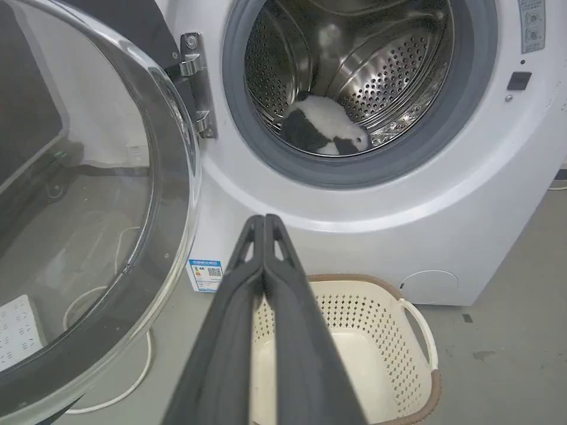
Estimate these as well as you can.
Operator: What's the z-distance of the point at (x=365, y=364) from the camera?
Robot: I'd estimate 561 mm.
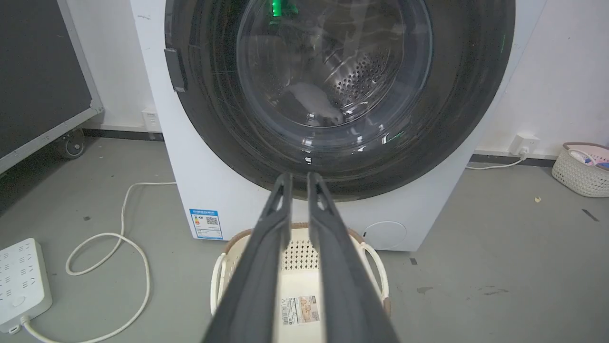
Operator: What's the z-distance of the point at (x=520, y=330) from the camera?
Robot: I'd estimate 501 mm.
